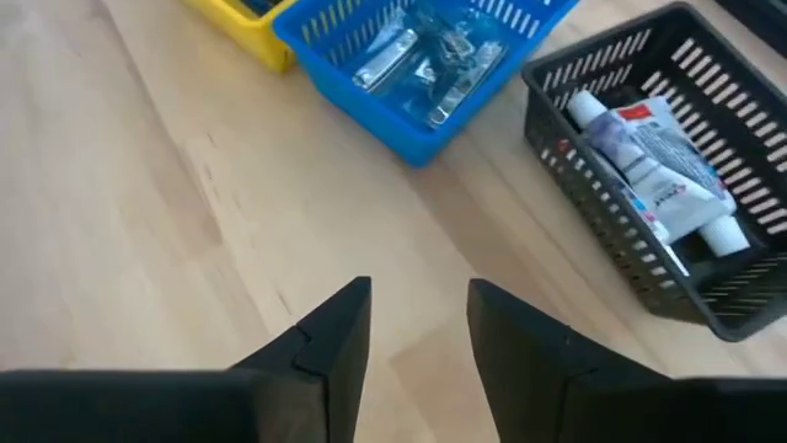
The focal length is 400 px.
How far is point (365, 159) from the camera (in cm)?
24.8
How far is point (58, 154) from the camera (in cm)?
24.8
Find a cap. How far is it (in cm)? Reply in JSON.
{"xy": [722, 234], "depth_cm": 20.8}
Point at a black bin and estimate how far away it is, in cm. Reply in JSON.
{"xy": [662, 55], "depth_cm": 23.6}
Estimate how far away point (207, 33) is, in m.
0.28
